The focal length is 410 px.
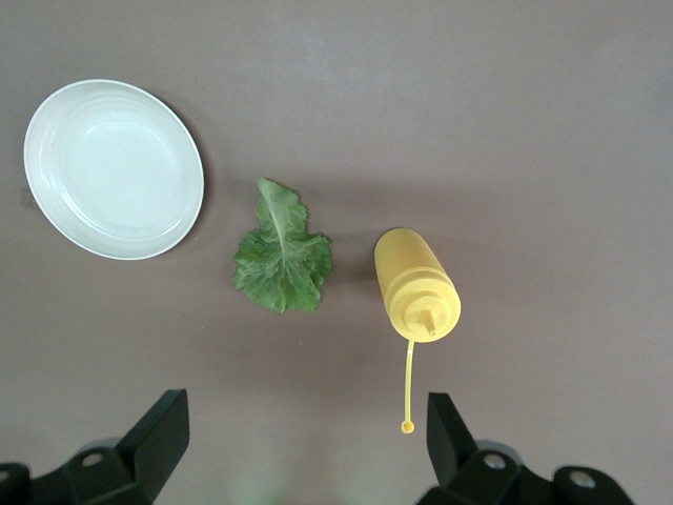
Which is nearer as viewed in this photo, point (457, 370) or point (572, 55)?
point (572, 55)

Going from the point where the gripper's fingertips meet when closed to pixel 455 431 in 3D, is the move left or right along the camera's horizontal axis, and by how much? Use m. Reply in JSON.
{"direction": "right", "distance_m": 0.045}

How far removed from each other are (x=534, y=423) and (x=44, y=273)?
0.69m

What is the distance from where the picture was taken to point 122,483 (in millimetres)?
97

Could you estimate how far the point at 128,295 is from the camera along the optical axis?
52.1 cm

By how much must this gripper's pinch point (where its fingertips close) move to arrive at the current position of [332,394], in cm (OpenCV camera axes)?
(0.2, 13.5, 40.2)

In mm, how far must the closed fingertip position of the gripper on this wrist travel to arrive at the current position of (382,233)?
347

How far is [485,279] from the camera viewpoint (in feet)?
1.68

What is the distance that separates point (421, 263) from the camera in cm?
36.9

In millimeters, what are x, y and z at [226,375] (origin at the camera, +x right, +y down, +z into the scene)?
(-155, 166, 558)

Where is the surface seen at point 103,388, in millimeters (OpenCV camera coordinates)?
(-330, 188, 565)

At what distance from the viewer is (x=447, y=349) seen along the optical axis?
54.3 cm

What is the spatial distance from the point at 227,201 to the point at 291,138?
10.7 centimetres

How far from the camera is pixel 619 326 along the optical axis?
53.0 centimetres

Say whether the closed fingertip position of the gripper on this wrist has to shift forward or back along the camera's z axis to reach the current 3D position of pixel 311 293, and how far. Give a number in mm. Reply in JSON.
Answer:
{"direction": "forward", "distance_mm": 332}

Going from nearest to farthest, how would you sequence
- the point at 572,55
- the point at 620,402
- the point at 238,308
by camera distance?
1. the point at 572,55
2. the point at 238,308
3. the point at 620,402

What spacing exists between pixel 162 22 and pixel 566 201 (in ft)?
1.62

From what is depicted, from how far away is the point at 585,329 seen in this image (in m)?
0.53

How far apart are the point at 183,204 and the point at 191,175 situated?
0.123 feet

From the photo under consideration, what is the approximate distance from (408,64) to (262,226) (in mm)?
243

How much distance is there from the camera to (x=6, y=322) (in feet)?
1.75

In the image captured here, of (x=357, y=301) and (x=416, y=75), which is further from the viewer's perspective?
(x=357, y=301)

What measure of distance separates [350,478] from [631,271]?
0.48 metres

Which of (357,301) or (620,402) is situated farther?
(620,402)

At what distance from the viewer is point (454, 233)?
49.3 centimetres

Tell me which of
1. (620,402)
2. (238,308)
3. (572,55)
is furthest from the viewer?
(620,402)

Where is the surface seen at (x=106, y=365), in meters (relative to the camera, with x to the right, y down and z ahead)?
(-0.318, 0.153, 0.553)
